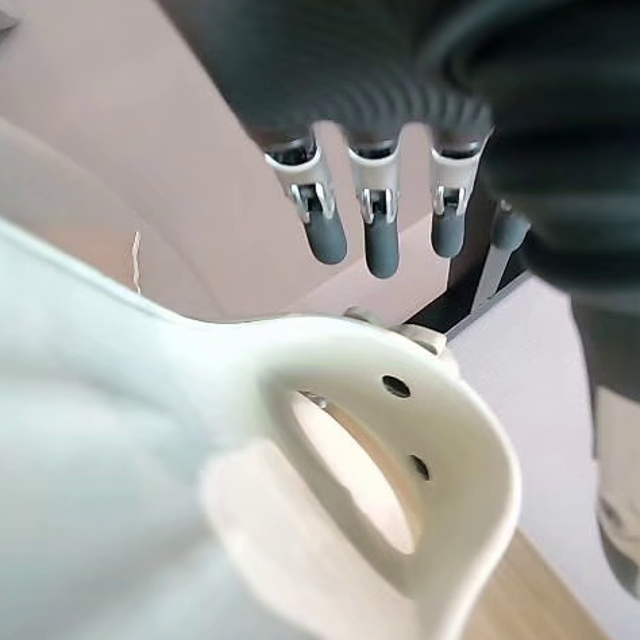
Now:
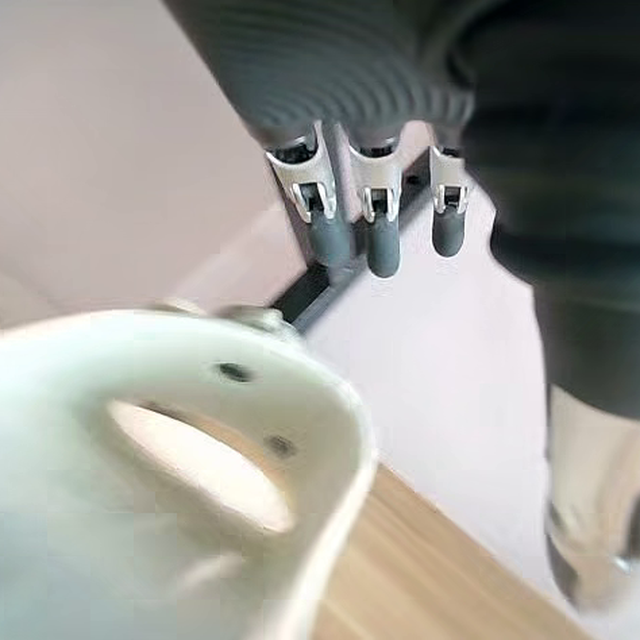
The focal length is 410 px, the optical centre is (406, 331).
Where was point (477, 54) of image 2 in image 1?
on the gripper
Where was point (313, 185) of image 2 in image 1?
on the gripper
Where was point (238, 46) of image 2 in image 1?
on the gripper
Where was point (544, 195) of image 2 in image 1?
on the gripper
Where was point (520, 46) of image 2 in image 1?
on the gripper
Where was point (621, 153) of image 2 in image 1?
on the gripper
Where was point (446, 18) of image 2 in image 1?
on the gripper
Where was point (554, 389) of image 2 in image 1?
on the gripper
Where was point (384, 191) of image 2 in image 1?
on the gripper
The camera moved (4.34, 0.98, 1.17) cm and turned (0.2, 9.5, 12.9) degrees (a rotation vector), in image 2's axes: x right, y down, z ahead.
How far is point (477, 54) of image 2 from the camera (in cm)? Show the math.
In image 1: it moves with the camera, so can't triangulate
Estimated depth ≈ 4.7 cm
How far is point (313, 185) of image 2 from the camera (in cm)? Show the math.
In image 1: it moves with the camera, so can't triangulate
Estimated depth ≈ 12.4 cm
